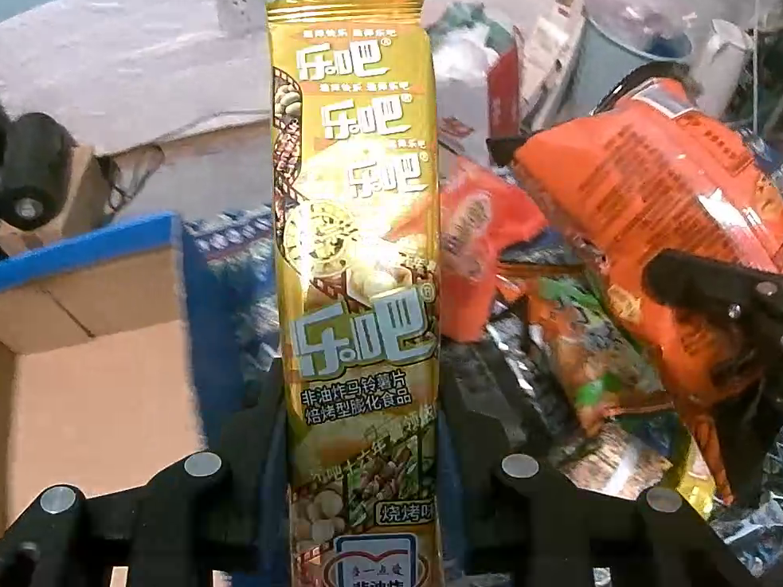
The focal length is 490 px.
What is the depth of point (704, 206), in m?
0.133
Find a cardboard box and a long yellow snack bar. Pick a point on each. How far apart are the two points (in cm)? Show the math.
Cardboard box: pixel (83, 361), depth ≈ 34.8 cm
Long yellow snack bar: pixel (353, 81), depth ≈ 10.8 cm
Offset in the image plane ≈ 25.9 cm
Depth offset = 34.8 - 10.8 = 24.0 cm
Distance = √(offset in the image plane² + depth offset²) = √(25.9² + 24.0²) = 35.3 cm
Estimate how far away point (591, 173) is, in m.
0.165
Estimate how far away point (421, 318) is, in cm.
10.0
